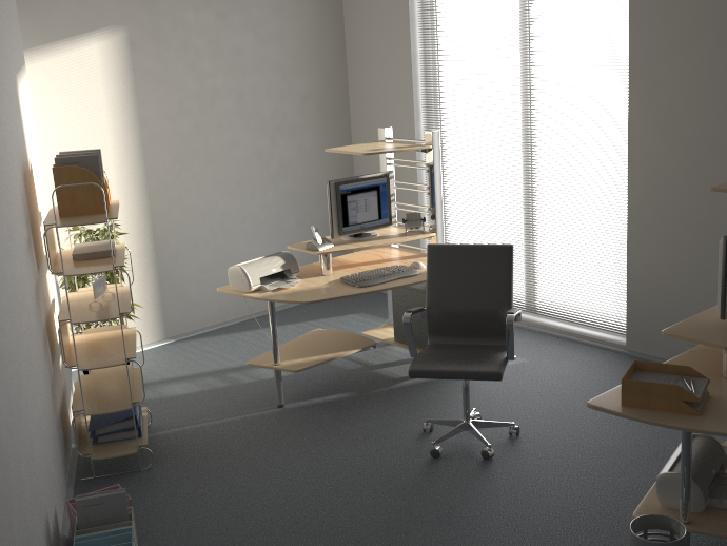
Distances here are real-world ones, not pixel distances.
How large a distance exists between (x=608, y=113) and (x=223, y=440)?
329cm

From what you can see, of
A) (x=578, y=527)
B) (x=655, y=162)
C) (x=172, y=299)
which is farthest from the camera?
(x=172, y=299)

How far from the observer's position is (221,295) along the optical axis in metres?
7.46

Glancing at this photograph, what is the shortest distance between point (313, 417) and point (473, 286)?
1.30 m

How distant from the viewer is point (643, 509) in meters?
3.78

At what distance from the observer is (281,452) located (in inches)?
204

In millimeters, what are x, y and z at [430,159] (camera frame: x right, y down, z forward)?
(442, -746, 6138)

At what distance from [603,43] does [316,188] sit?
2.83 meters

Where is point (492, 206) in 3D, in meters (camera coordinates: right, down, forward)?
(0.98, -0.51, 7.05)

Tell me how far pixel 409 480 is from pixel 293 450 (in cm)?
76

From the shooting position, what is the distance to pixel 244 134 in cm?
736

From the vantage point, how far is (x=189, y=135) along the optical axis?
23.1 feet

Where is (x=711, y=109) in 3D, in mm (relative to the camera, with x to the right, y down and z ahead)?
(2070, -975, 5441)

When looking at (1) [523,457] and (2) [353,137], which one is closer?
(1) [523,457]

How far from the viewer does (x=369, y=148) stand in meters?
6.13

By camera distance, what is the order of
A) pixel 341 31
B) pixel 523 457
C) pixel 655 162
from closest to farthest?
pixel 523 457, pixel 655 162, pixel 341 31

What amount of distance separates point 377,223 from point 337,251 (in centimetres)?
44

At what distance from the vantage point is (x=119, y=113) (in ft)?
21.9

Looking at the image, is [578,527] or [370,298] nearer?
[578,527]

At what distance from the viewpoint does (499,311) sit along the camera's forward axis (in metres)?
5.10

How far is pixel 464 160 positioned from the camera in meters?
7.19

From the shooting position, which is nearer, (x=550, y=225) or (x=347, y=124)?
(x=550, y=225)

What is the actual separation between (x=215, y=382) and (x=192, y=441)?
3.02 feet
